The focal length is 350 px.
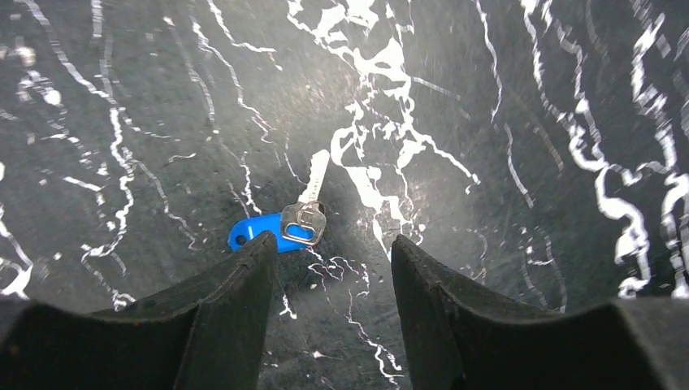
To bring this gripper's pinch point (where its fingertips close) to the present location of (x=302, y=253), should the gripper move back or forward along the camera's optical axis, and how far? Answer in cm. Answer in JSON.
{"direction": "forward", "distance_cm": 5.1}

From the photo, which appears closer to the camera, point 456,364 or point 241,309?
point 456,364

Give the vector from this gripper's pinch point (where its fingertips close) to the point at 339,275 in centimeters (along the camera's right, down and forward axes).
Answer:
(0.3, 2.7, 5.5)

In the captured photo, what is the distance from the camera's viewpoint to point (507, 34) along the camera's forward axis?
20.0cm

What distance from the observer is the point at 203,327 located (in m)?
0.071

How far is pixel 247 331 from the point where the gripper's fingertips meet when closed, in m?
0.056

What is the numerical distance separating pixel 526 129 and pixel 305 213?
0.461 ft

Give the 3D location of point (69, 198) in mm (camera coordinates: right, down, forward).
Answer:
(-140, 0, 180)

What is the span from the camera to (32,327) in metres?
0.036

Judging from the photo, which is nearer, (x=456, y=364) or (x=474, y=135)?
(x=456, y=364)

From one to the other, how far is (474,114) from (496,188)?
0.154 ft

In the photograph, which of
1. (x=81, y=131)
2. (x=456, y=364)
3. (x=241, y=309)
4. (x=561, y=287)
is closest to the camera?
(x=456, y=364)

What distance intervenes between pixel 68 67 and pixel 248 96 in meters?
0.088

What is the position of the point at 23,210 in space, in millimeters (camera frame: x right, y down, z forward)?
(-161, 6, 178)

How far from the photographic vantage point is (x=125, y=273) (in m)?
0.189

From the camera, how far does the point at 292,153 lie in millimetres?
192

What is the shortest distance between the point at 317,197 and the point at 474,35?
0.420 feet

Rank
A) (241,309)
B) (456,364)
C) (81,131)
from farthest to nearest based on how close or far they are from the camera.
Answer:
(81,131) → (241,309) → (456,364)

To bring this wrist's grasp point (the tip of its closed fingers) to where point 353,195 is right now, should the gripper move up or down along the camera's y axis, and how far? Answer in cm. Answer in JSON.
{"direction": "up", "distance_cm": 1.9}

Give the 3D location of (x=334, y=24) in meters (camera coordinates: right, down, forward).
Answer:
(-0.002, -0.093, 0.187)

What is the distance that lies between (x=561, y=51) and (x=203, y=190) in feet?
0.727

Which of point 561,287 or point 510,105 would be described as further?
point 561,287

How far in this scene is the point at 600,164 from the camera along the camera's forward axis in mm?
218

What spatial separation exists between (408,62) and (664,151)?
0.587 ft

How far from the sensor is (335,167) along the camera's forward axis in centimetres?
19.6

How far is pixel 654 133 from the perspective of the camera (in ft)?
0.724

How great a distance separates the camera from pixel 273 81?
18.6 cm
